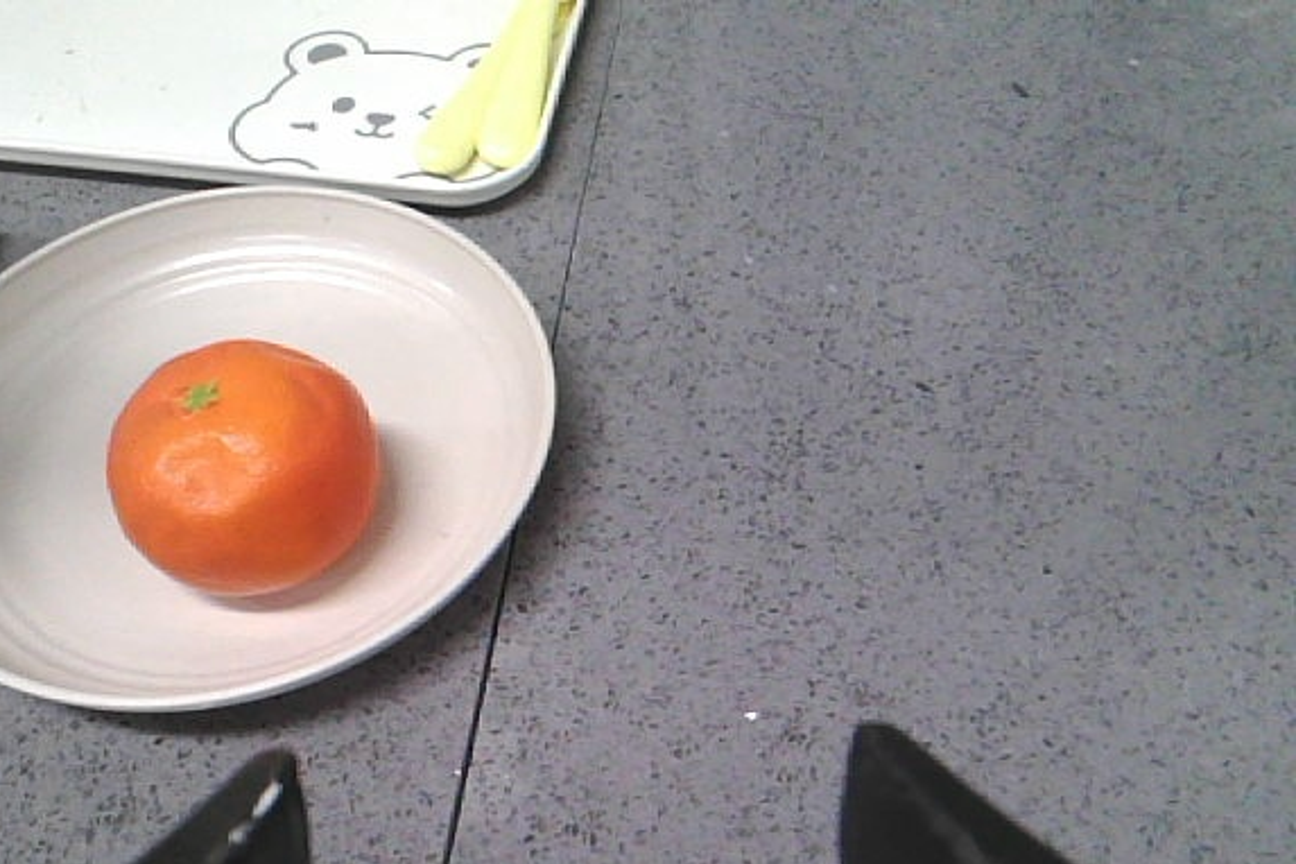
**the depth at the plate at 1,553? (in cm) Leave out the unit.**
33.1

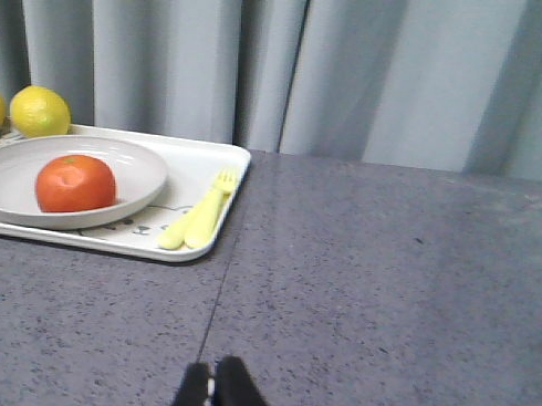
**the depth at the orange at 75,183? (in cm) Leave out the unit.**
46.6

